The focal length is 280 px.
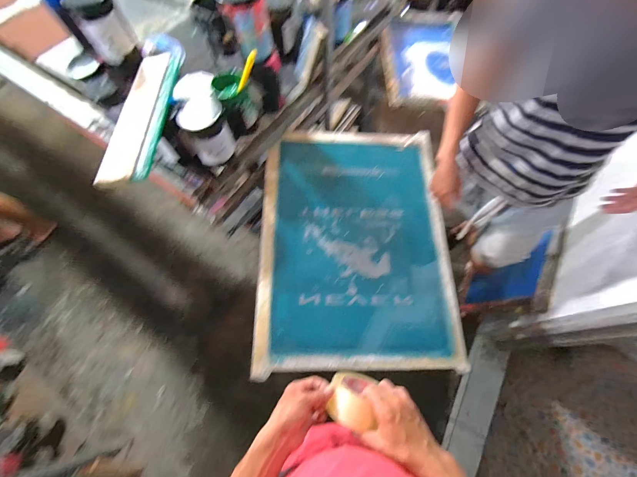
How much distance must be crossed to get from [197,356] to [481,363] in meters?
1.331

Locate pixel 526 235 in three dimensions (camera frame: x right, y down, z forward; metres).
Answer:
(0.632, -0.010, 0.848)

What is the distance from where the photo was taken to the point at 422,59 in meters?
1.146

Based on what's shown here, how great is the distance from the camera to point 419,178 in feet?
3.123

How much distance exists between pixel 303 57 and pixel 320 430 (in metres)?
1.087

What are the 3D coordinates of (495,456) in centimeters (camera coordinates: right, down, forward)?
(72.5, 89.1, 114.0)

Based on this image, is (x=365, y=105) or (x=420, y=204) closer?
(x=420, y=204)

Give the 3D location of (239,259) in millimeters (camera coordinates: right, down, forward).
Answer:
(-451, 119, 1584)

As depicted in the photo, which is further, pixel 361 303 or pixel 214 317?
pixel 214 317

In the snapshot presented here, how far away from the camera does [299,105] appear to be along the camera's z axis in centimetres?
100.3

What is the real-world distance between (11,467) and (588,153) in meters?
1.796

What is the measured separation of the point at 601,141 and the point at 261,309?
2.821 ft

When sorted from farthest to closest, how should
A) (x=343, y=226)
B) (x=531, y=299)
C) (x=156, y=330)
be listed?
(x=156, y=330), (x=531, y=299), (x=343, y=226)

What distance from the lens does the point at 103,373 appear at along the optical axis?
4.320 feet

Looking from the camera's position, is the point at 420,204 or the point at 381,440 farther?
the point at 420,204

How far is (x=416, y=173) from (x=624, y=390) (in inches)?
51.15

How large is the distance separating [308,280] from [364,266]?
6.99 inches

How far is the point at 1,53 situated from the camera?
1.094 m

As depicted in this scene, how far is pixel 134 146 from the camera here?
0.757m

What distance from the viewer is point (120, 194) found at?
1767mm

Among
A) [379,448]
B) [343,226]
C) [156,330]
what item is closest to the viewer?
[379,448]

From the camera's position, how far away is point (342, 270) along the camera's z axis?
33.27 inches

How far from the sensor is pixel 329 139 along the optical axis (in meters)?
1.000
